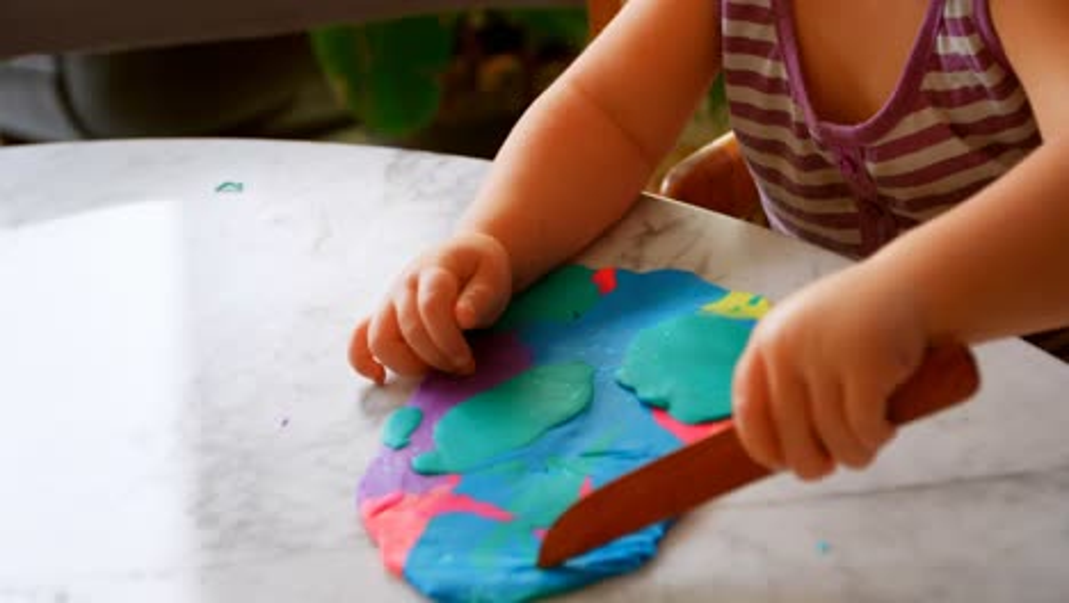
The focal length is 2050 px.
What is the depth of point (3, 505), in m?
0.785
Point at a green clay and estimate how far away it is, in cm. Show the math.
Location: (508, 416)
Opposite edges: (412, 467), (592, 371)
Span in pixels = √((592 - 412)² + (467 - 371)²) = 204 px
Actual span ≈ 8.0 cm
Distance = focal length · actual span / span in pixels = 2050 · 8.0 / 204 = 80.4 cm
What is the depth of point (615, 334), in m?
0.841
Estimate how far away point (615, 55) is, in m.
0.944
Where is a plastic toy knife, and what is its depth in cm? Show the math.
Location: (727, 464)
Opposite edges: (540, 551), (974, 364)
Span in pixels = √((974 - 540)² + (551 - 364)²) = 473 px
Actual span ≈ 16.4 cm
Distance = focal length · actual span / span in pixels = 2050 · 16.4 / 473 = 71.1 cm
